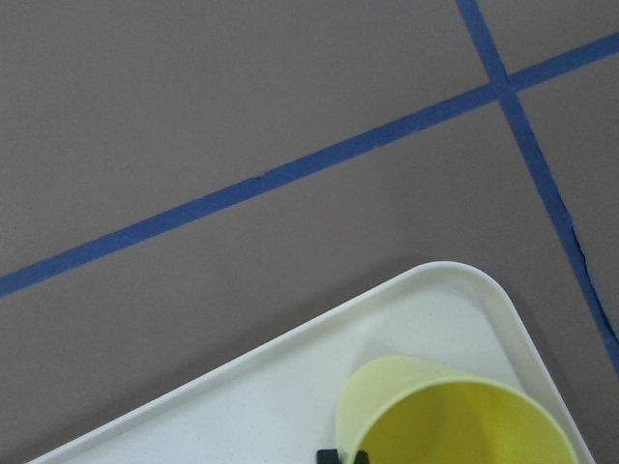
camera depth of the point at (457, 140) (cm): 22.9
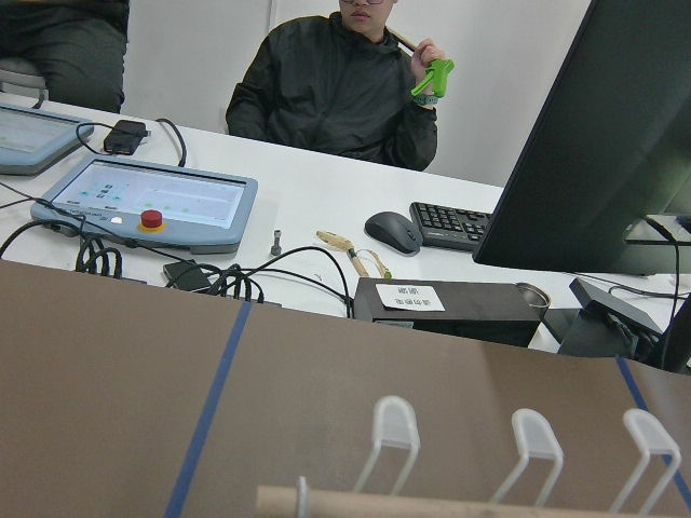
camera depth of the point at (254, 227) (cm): 82.5
